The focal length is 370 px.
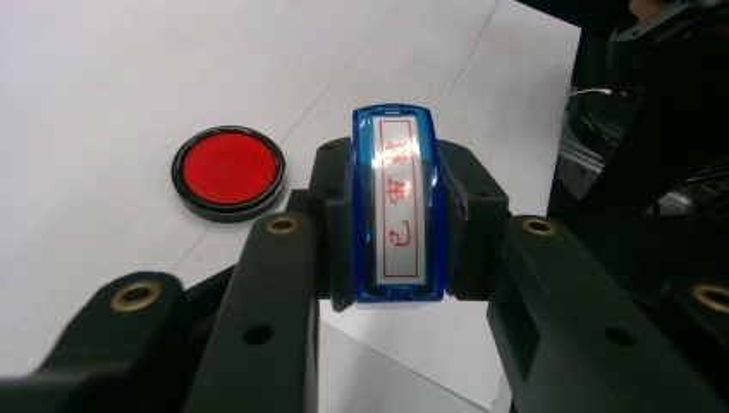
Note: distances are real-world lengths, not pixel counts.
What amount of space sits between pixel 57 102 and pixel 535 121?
37.5cm

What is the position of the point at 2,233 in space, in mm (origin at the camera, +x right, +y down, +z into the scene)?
(-193, 14, 198)

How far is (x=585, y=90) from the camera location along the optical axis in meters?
0.765

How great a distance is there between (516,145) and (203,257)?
0.849ft

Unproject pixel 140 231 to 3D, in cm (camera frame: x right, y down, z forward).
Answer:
(-12.9, 1.4, 21.3)

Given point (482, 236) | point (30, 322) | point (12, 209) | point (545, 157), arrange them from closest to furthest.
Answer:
point (482, 236)
point (30, 322)
point (12, 209)
point (545, 157)

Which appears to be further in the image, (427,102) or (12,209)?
(427,102)

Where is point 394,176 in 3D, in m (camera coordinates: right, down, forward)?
(0.008, -0.008, 0.099)

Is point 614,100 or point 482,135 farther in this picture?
point 614,100

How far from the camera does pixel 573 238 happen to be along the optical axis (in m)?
0.076

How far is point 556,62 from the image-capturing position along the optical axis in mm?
401

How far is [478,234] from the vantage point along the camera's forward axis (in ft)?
0.288

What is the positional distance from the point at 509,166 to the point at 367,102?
128mm

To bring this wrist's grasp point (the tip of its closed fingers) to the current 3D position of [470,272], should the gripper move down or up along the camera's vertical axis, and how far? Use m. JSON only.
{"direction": "down", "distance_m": 0.021}

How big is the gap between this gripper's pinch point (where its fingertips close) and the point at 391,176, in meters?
0.009

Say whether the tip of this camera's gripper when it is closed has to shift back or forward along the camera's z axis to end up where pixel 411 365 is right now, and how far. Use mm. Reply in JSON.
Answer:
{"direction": "forward", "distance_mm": 97}

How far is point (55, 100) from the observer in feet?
0.815

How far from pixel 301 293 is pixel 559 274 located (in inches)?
1.77

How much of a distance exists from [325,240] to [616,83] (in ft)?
3.087

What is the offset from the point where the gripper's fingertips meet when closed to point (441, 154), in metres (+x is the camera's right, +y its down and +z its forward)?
(0.018, -0.011, 0.002)

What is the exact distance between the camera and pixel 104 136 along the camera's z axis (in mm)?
241

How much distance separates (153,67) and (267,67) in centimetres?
8.4

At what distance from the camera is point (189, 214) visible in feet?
0.740

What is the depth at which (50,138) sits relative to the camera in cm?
23.3

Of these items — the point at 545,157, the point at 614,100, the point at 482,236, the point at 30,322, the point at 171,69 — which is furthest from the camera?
the point at 614,100

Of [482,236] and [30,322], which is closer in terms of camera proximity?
[482,236]

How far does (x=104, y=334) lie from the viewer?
5.4cm
